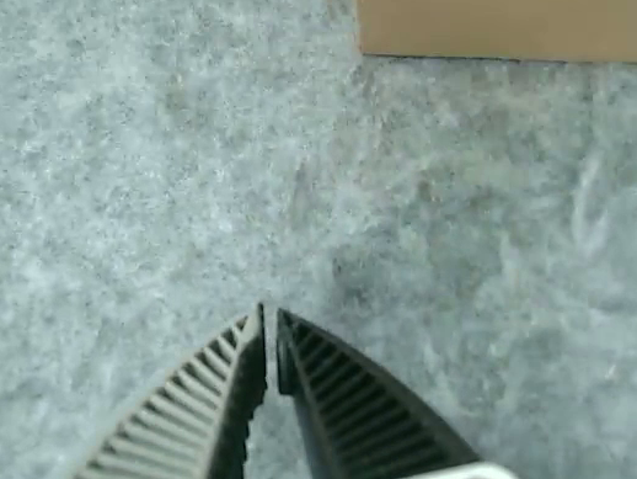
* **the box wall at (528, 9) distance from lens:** 16.6 centimetres
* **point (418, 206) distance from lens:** 16.8 centimetres
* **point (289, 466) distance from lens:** 14.2 centimetres
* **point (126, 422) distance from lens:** 9.2 centimetres
